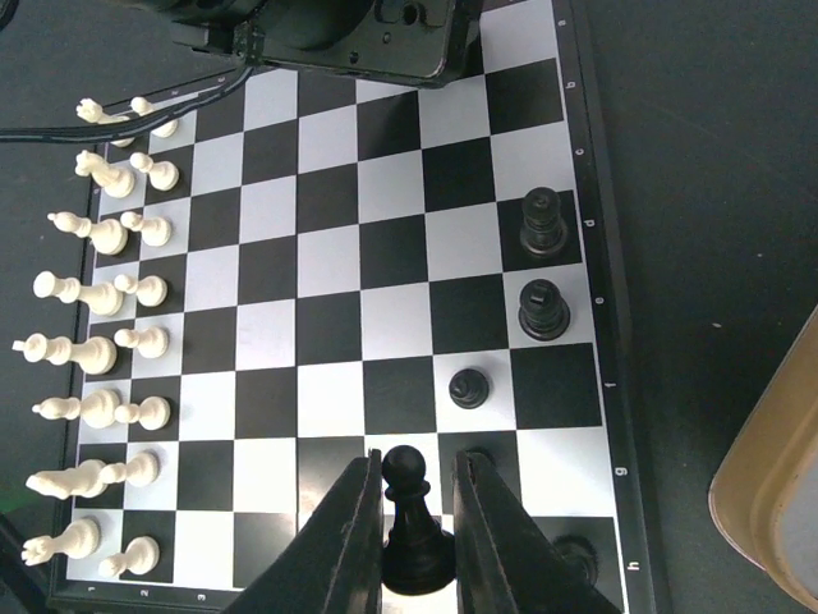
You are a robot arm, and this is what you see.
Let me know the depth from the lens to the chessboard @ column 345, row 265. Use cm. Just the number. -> 22.9
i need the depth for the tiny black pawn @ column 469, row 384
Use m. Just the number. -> 0.196
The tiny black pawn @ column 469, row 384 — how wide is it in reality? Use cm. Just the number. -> 1.5
